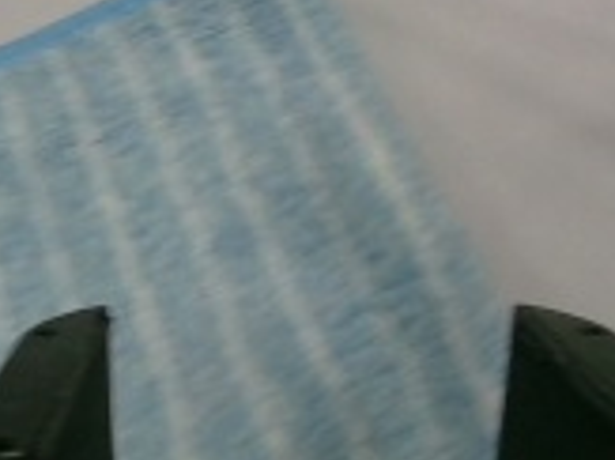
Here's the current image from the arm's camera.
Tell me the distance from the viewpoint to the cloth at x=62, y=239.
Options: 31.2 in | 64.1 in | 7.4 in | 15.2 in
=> 7.4 in
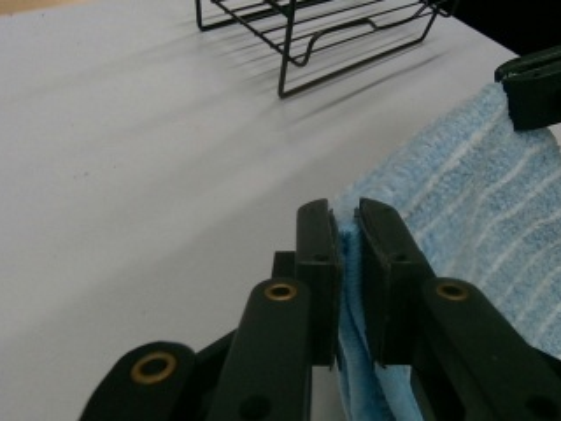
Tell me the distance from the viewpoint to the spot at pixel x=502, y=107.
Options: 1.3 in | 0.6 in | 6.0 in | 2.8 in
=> 6.0 in
